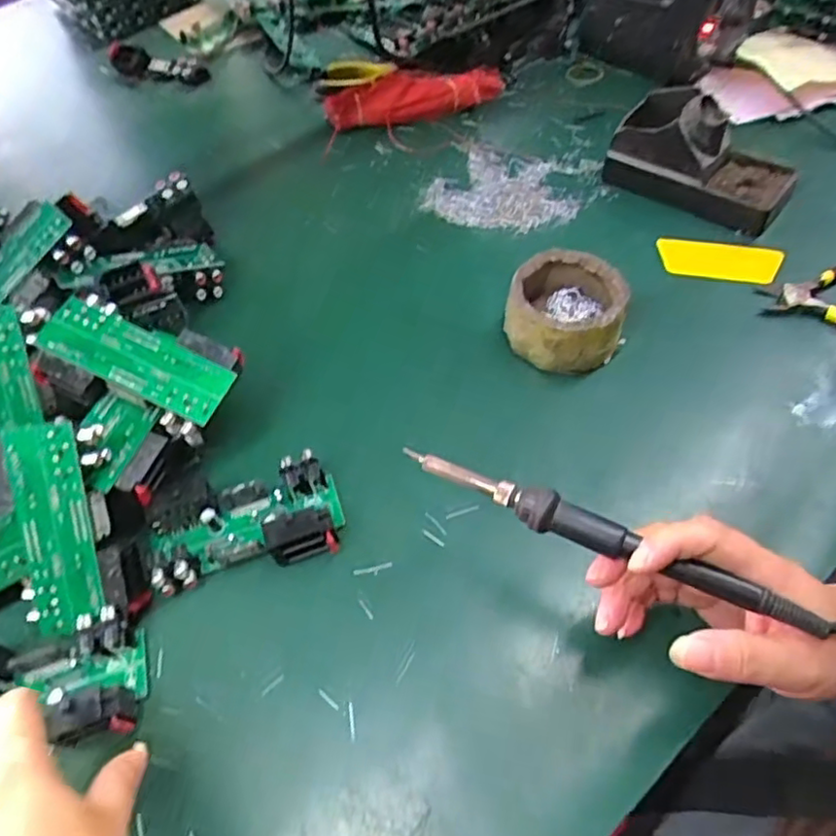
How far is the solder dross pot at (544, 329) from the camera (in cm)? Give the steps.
Opposite edges: (504, 311), (626, 311)
True size ≈ 9.2 cm
Size in the image = 626 - 504 = 122 px
Focal length ≈ 650 px
Depth = focal length × true size / size in the image = 650 × 9.2 / 122 = 49.0 cm
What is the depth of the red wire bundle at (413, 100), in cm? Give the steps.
Opposite edges: (324, 113), (501, 76)
True size ≈ 19.2 cm
Size in the image = √((501 - 324)² + (113 - 76)²) = 181 px
Depth = focal length × true size / size in the image = 650 × 19.2 / 181 = 69.0 cm
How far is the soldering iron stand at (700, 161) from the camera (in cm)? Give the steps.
Opposite edges: (618, 124), (793, 190)
True size ≈ 16.1 cm
Size in the image = √((793 - 618)² + (190 - 124)²) = 187 px
Depth = focal length × true size / size in the image = 650 × 16.1 / 187 = 56.0 cm
